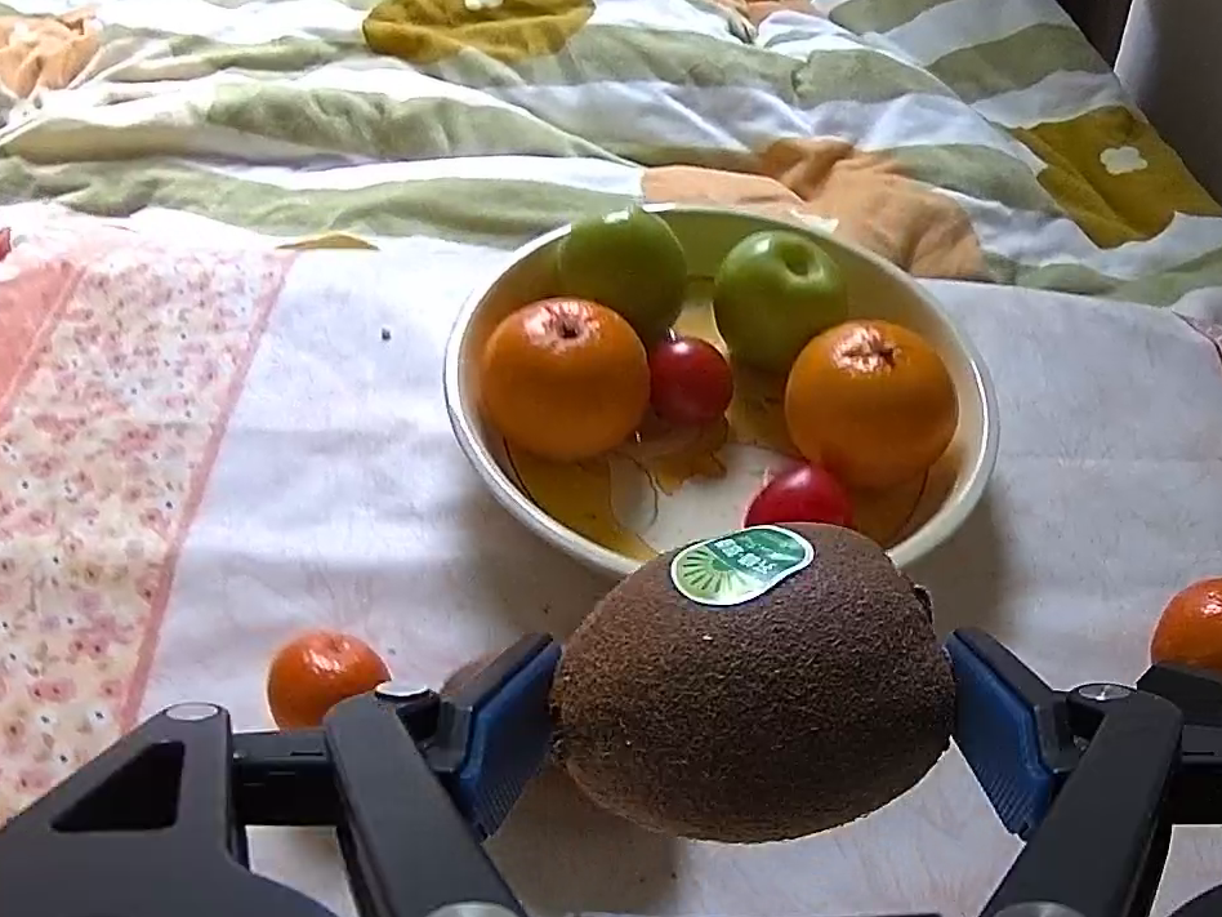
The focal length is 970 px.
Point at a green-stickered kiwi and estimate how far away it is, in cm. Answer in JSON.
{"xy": [754, 688], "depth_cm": 12.1}
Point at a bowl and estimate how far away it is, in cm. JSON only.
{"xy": [977, 430], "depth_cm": 34.6}
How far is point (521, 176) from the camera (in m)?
0.750
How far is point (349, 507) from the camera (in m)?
0.317
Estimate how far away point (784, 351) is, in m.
0.361
